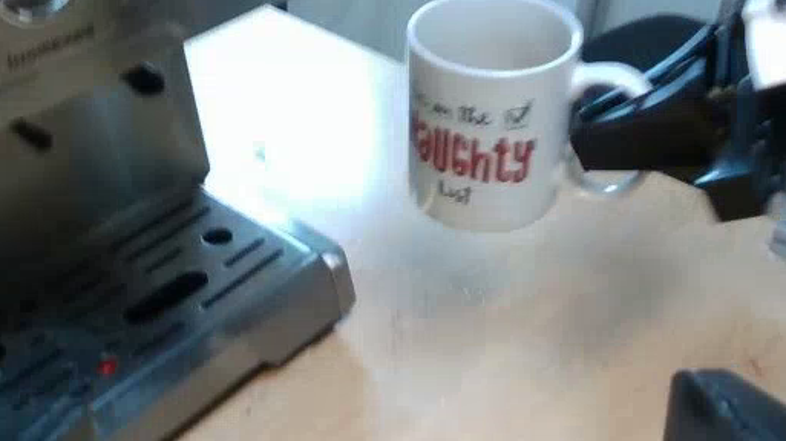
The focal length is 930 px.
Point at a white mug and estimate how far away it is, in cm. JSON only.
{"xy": [500, 74], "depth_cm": 41.0}
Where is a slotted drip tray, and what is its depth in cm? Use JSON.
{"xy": [183, 297], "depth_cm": 52.5}
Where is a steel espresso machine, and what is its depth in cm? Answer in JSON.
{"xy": [43, 254], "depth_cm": 53.7}
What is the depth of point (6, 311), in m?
0.509
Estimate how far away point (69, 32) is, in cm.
35.0
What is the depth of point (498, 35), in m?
0.481
